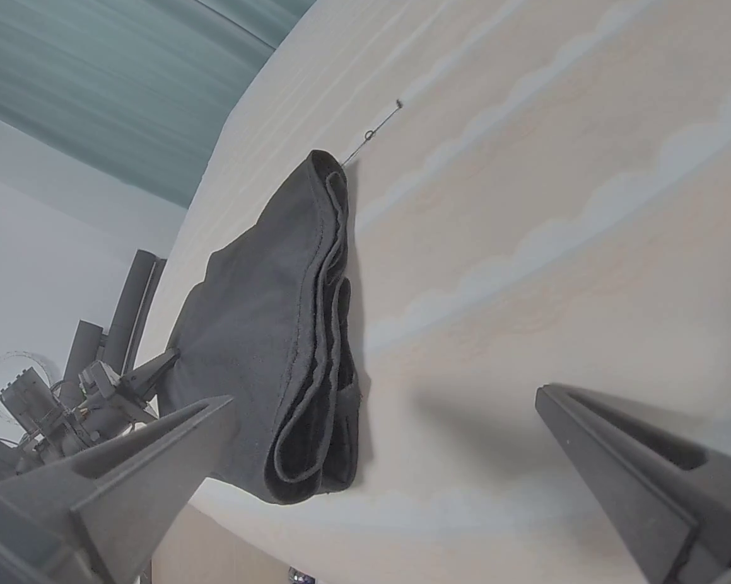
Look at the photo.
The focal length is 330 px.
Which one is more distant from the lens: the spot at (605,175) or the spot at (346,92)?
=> the spot at (346,92)
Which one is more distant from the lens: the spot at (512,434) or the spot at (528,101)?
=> the spot at (528,101)
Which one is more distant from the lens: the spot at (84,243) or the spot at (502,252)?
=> the spot at (84,243)
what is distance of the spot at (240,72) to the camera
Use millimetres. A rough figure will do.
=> ~1418 millimetres
